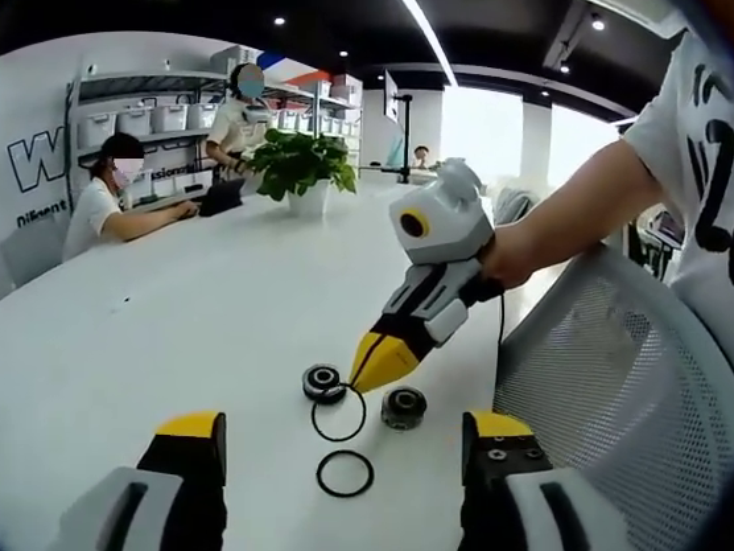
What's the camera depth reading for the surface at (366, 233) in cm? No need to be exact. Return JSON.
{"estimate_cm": 75}

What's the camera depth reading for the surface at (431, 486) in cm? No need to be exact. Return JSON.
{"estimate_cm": 17}

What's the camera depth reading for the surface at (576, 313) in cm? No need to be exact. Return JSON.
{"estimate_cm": 25}

